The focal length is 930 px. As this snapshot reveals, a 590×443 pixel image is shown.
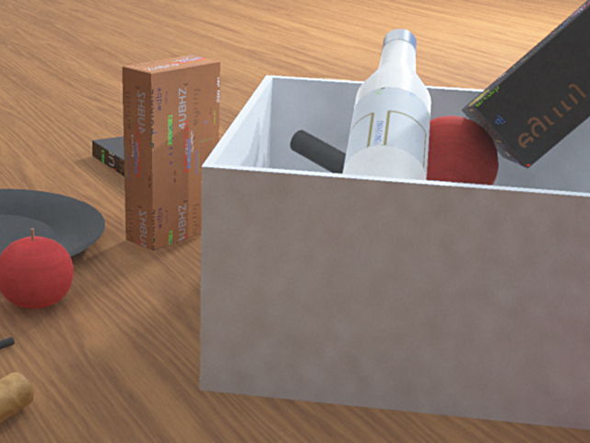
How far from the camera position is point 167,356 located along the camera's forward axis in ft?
2.35

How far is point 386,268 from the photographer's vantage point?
0.62 m

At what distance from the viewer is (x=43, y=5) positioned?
239.7 cm

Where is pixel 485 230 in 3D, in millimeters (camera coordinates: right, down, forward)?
(124, 6, 605)

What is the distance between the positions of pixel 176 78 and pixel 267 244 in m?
0.30

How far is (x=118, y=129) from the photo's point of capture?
1317mm

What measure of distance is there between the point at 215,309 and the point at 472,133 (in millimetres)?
249

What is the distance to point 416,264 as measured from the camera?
61.9 cm

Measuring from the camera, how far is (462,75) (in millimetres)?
1789

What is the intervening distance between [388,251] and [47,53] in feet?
4.48

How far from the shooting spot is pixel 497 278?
2.019 ft

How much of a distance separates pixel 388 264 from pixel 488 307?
0.240 ft

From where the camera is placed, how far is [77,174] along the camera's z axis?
1.12 meters

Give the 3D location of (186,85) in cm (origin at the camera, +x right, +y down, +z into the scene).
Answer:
(-10.4, -13.0, 88.6)

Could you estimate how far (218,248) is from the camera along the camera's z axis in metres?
0.63

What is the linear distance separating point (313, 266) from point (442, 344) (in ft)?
0.34

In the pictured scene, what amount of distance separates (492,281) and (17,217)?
1.805 ft

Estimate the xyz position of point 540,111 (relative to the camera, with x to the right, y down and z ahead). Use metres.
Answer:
(0.171, -0.077, 0.645)
